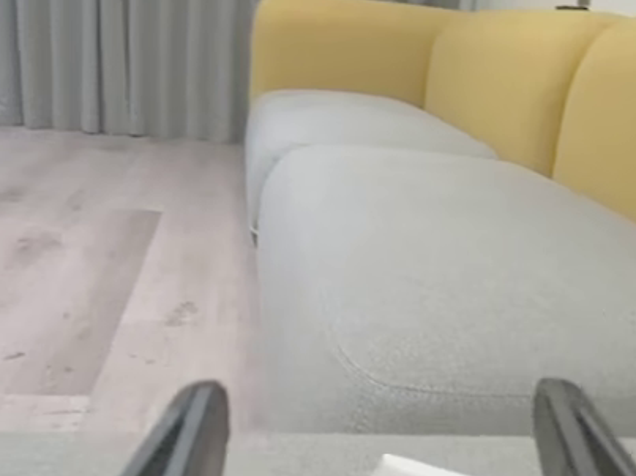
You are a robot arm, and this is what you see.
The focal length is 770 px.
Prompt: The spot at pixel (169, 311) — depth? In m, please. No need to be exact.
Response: 1.59 m

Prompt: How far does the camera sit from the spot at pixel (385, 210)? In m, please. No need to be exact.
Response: 0.99 m

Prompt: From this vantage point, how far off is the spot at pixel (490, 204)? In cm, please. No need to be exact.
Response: 109 cm

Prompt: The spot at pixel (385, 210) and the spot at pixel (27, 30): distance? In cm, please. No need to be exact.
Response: 294 cm

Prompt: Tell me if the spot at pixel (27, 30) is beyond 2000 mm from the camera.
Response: Yes

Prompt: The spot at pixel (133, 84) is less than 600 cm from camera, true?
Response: Yes

